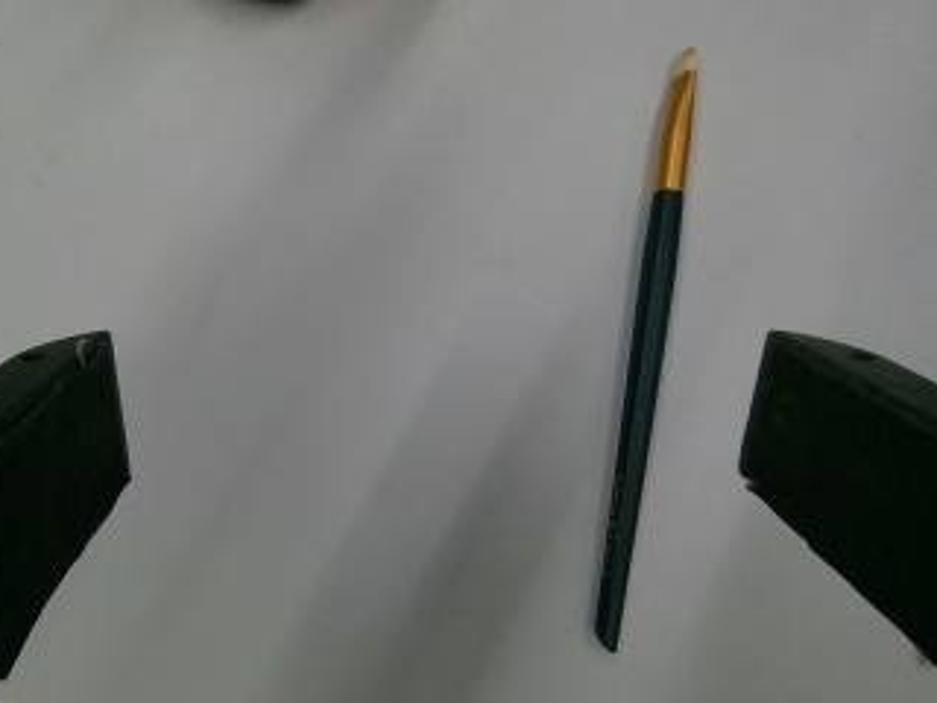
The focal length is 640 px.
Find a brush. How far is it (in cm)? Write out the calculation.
Location: (642, 396)
Endpoints: (607, 648), (687, 50)
Apparent size = √((687 − 607)² + (648 − 50)²) = 603 px
Real size ≈ 15.8 cm
Depth = focal length × real size ÷ apparent size = 640 × 15.8 ÷ 603 = 16.8 cm
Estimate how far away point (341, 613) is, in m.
0.15
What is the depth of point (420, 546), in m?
0.15
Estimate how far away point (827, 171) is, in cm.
16.4
